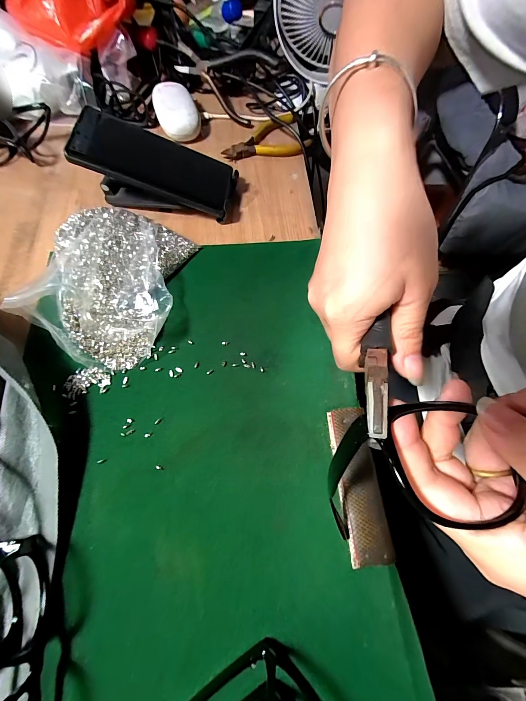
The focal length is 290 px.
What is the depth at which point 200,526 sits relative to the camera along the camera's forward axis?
0.237 meters

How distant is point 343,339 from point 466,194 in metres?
1.029

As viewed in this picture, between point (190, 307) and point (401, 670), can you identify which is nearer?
point (401, 670)

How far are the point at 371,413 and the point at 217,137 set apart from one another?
0.452m

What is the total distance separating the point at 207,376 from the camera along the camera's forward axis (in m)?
0.281

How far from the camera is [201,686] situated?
0.651 feet

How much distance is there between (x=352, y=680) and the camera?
201 mm

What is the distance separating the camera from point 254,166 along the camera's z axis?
0.392 m

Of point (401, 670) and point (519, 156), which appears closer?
point (401, 670)

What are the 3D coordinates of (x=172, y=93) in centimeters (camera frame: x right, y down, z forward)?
(-12.3, -34.7, 39.6)

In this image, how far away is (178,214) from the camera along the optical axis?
36.0 centimetres

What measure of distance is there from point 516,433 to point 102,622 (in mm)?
287

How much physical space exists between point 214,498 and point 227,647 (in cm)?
9.6

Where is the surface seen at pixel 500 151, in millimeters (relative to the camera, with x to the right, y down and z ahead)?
(674, -564, 834)

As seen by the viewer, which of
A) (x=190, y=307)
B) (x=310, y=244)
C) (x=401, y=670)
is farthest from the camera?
(x=310, y=244)

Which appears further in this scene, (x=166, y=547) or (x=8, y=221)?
(x=8, y=221)

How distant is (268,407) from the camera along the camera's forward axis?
10.69 inches

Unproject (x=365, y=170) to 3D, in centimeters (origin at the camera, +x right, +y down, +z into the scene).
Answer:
(5.1, -9.0, 14.6)

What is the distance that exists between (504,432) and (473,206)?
105.7 centimetres

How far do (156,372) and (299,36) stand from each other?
20.04 inches

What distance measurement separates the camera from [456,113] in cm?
88.9

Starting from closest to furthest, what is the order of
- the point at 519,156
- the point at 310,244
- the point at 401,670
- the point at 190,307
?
1. the point at 401,670
2. the point at 190,307
3. the point at 310,244
4. the point at 519,156

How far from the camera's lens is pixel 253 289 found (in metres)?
0.325
